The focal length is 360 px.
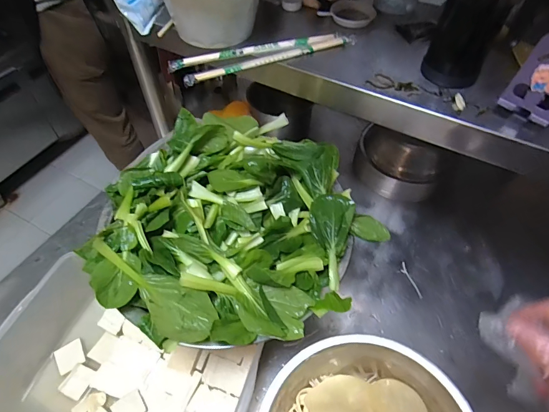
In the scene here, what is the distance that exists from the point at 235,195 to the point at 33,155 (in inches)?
63.21

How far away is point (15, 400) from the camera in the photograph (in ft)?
1.56

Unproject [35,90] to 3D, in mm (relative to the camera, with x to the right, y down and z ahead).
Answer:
(-994, -478, 1514)

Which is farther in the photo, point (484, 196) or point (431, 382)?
point (484, 196)

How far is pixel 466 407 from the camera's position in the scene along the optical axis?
1.055ft

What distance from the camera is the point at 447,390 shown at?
332 mm

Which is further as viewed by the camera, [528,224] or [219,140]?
[528,224]

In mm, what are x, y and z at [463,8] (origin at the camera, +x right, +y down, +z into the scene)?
(215, -224, 414)

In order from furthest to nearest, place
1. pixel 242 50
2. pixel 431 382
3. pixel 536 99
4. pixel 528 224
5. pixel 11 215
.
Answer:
pixel 11 215, pixel 528 224, pixel 242 50, pixel 536 99, pixel 431 382

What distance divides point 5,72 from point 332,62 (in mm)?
1435

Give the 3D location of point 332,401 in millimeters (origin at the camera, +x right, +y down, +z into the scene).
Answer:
(56, 191, 355)

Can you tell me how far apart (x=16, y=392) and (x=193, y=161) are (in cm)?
38.6

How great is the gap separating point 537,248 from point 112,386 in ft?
2.57

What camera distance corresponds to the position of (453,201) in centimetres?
80.4

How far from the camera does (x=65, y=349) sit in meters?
0.54

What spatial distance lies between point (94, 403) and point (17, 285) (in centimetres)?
27.0

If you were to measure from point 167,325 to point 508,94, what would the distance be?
1.481ft

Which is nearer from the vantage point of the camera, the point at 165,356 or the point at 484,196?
the point at 165,356

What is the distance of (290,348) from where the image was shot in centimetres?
55.0

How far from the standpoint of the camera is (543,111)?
40.4 centimetres

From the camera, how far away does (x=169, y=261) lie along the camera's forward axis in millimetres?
388

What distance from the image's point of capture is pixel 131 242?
388 millimetres

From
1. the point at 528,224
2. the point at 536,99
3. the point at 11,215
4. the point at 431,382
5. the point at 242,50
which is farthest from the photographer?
the point at 11,215
